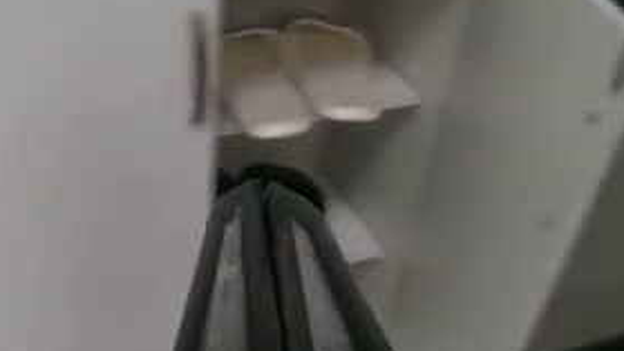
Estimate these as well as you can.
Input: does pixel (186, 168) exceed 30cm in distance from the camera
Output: yes
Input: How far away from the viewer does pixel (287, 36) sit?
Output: 79.4cm from the camera.
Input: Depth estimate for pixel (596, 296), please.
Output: 105.9cm or so.
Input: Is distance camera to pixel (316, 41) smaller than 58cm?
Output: no
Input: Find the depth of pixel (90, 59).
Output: It's 52.8cm away.
